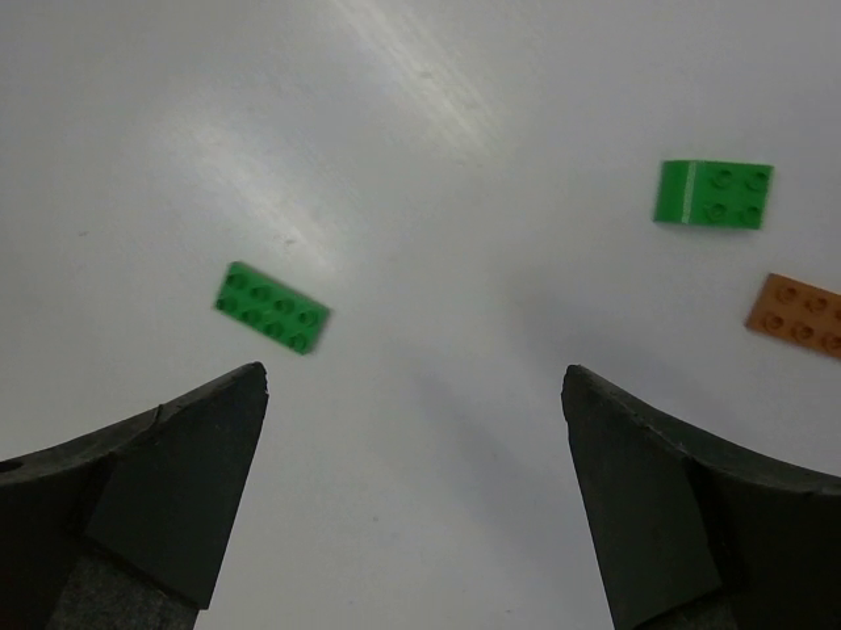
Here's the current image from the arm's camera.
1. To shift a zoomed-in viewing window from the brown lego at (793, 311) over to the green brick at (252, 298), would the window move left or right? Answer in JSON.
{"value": "left"}
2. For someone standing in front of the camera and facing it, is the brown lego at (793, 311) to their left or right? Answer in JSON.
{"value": "left"}
